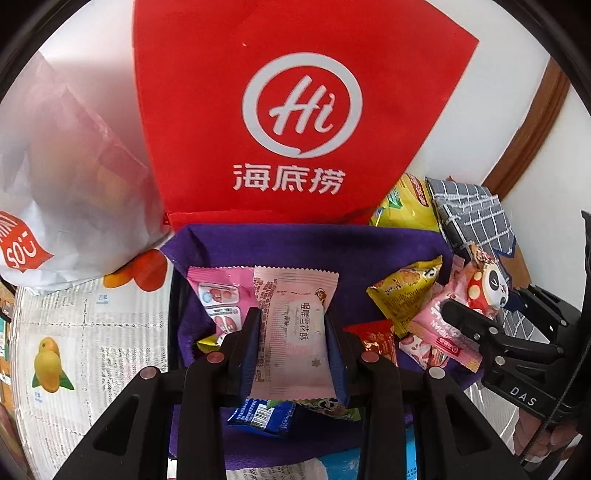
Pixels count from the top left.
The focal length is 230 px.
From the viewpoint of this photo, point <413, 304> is 20.0 centimetres away.
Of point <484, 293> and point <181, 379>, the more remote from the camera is point <484, 293>.
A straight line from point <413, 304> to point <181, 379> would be 20.9 centimetres long.
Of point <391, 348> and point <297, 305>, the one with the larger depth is point <391, 348>.
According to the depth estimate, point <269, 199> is 19.7 centimetres from the camera.
